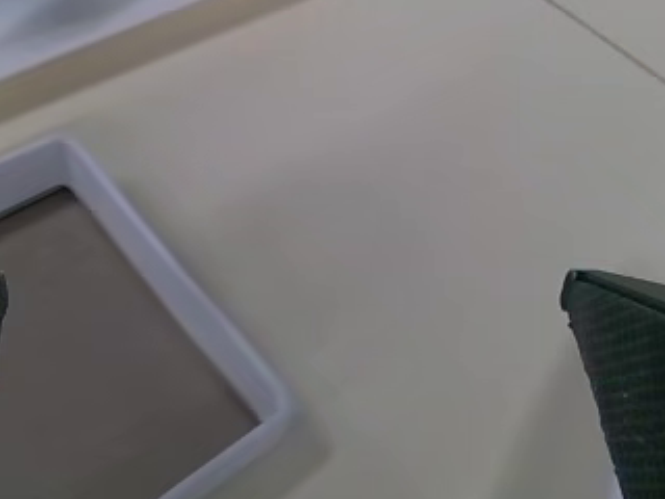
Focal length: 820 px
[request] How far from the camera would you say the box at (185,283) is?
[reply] 20.2cm.
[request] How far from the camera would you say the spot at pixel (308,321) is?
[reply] 21.1cm.
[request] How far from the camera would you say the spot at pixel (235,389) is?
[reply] 19.6cm.
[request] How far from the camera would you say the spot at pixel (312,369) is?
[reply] 20.4cm.
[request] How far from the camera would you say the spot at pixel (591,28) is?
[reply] 31.7cm.
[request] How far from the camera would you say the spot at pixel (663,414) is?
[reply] 8.7cm.
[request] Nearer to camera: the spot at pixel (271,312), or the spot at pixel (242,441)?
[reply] The spot at pixel (242,441).
